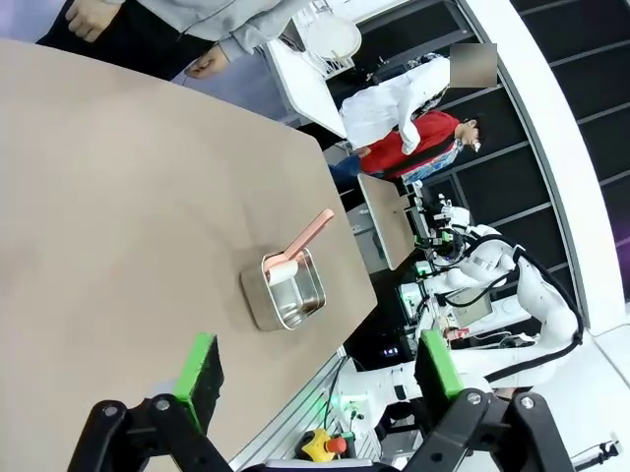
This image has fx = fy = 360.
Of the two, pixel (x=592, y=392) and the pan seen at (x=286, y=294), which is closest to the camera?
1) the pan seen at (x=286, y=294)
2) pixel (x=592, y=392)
1
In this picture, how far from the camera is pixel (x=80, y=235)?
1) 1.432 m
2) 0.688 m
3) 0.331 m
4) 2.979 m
3
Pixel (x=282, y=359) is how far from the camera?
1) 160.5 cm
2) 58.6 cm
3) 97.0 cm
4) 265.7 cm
2
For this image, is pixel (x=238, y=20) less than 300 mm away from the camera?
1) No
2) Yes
1
